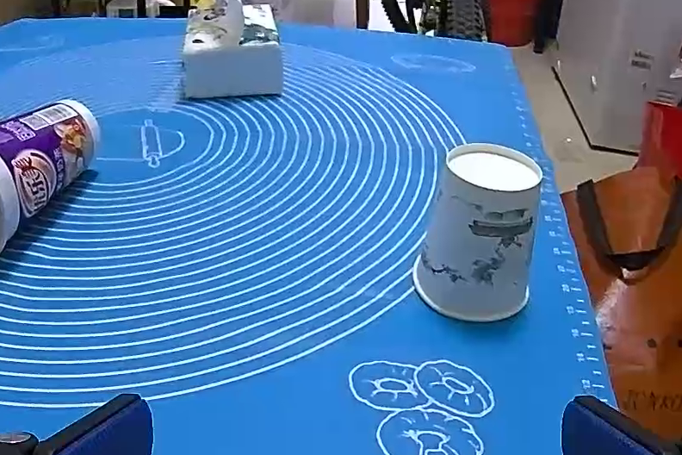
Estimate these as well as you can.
the paper cup width:
5.6 cm
the paper cup range from camera:
31.8 cm
the paper cup longest dimension:
9.5 cm
